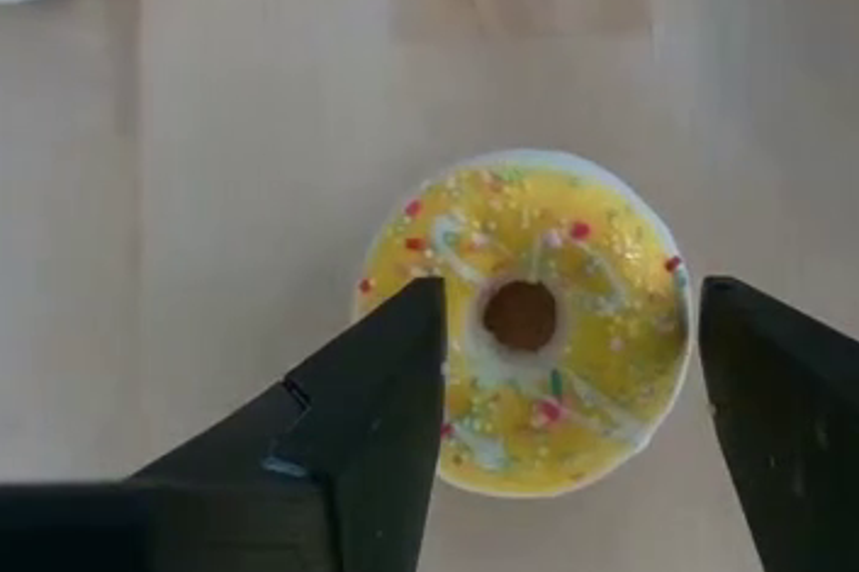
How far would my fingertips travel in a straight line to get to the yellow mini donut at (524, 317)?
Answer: 1.0 centimetres.
